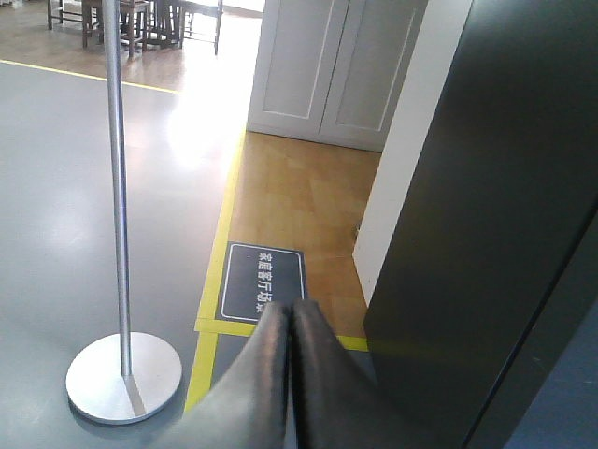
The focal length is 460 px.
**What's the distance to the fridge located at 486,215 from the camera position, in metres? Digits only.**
0.862

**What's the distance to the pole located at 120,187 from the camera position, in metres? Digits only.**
0.904

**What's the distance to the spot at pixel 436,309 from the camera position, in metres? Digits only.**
1.008

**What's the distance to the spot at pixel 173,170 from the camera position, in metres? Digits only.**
2.351

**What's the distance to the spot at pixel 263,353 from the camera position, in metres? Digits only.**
0.088

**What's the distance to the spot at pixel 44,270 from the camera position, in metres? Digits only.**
1.545

